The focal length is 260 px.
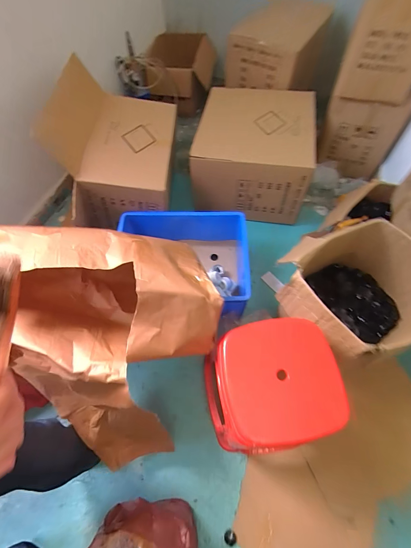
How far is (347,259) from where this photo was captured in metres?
1.00

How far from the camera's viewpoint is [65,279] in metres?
0.84

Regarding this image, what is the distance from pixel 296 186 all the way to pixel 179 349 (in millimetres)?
844

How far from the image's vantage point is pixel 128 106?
1220mm

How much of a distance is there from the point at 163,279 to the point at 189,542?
2.332 ft

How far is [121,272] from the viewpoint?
0.89m

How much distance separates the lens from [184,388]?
1.03 metres

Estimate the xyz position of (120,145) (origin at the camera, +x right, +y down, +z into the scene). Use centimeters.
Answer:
(-38.5, -58.3, 119.4)

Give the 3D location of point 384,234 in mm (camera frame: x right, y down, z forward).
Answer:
(576, -127, 848)

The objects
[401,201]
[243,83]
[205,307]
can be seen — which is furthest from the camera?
[243,83]

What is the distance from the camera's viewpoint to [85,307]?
2.805 feet

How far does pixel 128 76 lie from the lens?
68.12 inches

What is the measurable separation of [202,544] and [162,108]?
1.66 meters

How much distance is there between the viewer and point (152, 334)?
652 millimetres

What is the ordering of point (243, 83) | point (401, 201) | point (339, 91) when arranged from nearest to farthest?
point (401, 201), point (339, 91), point (243, 83)

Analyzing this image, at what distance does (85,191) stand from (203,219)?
488 millimetres

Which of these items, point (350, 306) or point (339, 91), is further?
point (339, 91)

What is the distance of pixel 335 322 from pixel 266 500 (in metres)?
0.64

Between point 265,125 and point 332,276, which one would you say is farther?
point 265,125

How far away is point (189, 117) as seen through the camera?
188.1 cm

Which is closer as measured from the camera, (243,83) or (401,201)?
(401,201)

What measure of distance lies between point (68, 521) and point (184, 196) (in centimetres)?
136.1

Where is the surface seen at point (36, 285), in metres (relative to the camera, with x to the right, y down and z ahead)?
(-0.531, 0.037, 0.829)
